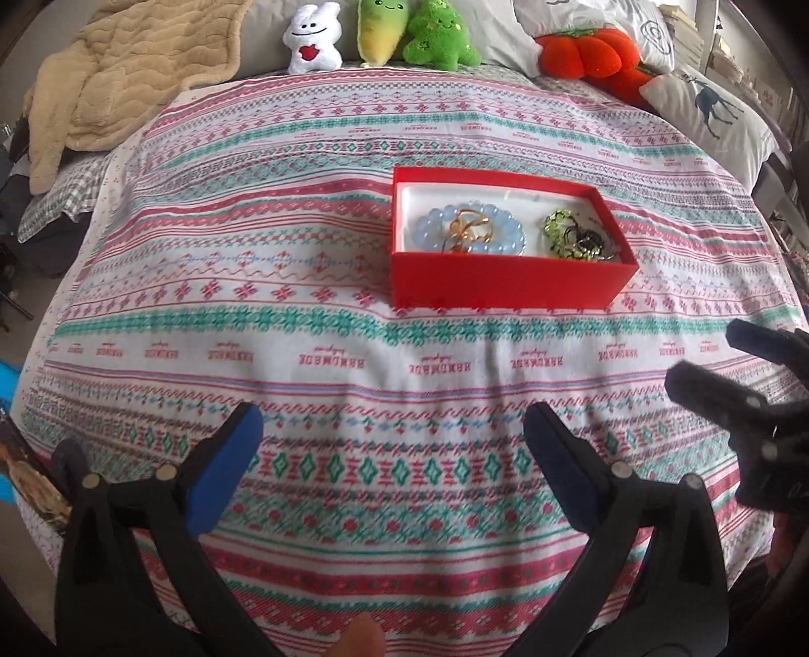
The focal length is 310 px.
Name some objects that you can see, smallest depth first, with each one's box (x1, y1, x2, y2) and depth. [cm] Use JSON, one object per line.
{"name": "red box", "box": [391, 167, 639, 310], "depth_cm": 19.7}
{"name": "gold ring", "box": [448, 209, 493, 252], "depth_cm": 19.9}
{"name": "blue bead bracelet", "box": [412, 201, 526, 255], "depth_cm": 21.3}

